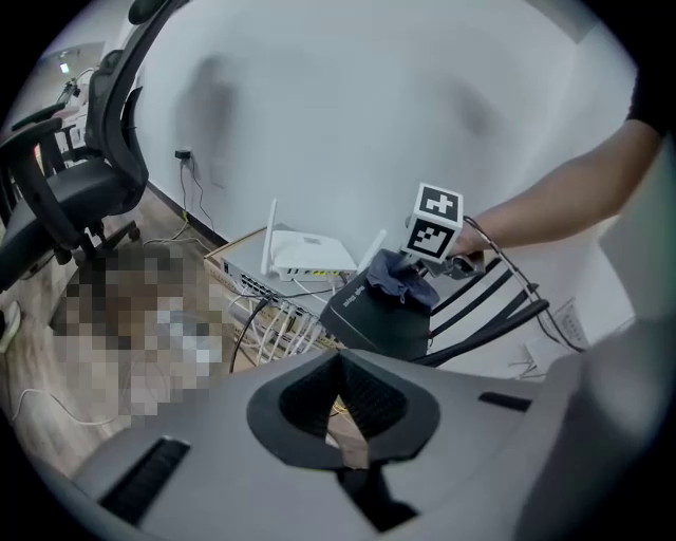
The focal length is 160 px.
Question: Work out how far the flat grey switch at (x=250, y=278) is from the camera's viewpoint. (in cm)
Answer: 26.6 centimetres

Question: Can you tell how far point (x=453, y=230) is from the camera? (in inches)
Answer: 6.5 inches

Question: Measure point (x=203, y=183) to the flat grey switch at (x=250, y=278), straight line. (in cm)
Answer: 65.1 centimetres

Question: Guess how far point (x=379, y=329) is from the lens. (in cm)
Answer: 22.5 centimetres

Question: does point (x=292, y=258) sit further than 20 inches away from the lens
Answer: no

